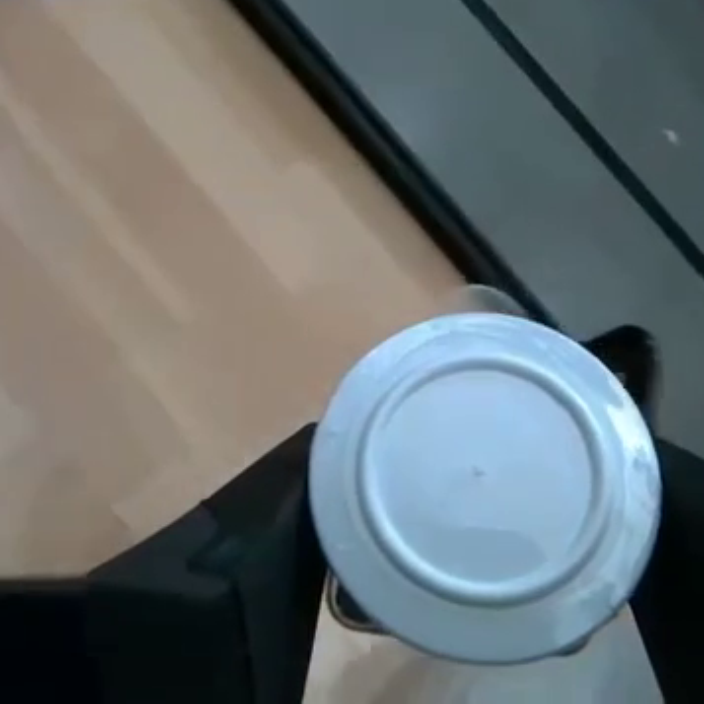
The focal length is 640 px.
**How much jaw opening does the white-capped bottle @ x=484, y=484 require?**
46 millimeters

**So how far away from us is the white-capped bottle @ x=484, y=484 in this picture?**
83 millimeters

